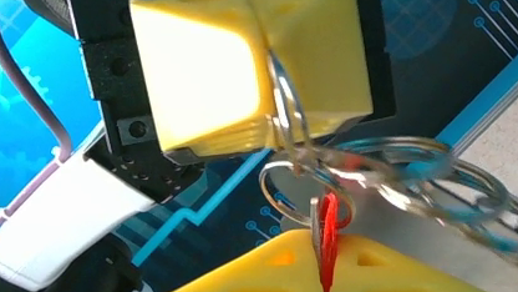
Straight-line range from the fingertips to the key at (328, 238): 0.011 m.
